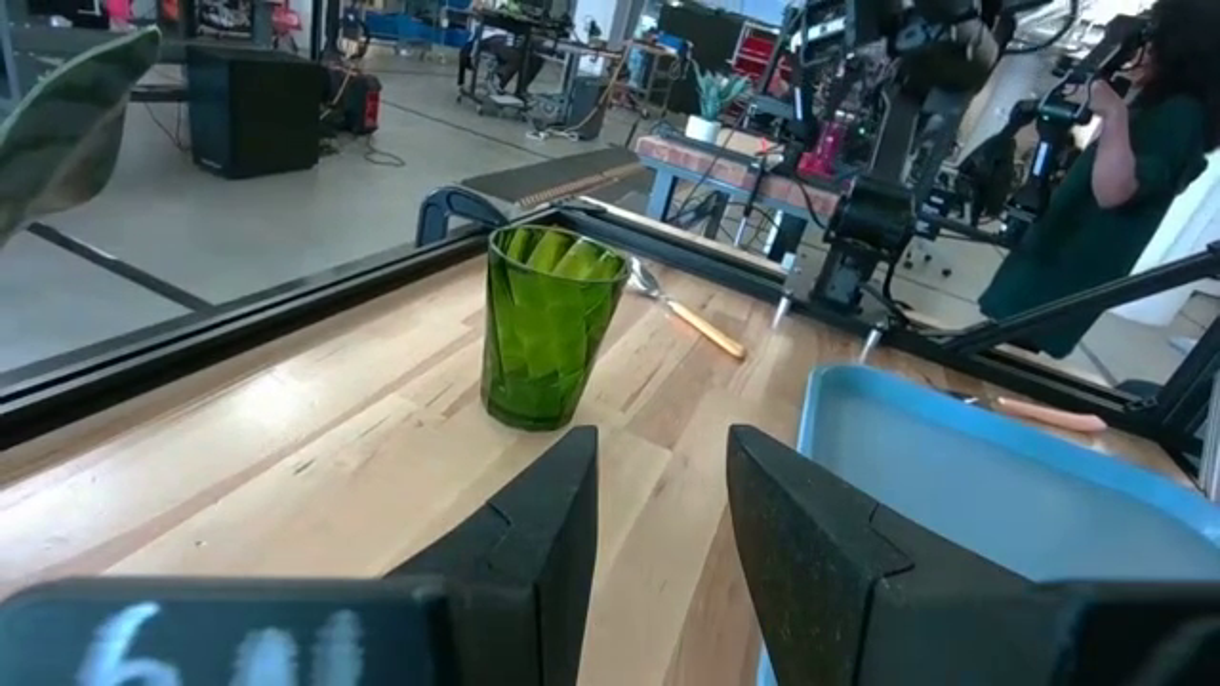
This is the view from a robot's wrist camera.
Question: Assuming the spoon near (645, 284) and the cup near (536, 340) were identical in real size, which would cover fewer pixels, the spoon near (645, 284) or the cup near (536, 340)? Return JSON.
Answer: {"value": "the spoon"}

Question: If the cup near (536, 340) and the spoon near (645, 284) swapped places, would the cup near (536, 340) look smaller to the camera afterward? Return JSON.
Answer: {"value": "yes"}

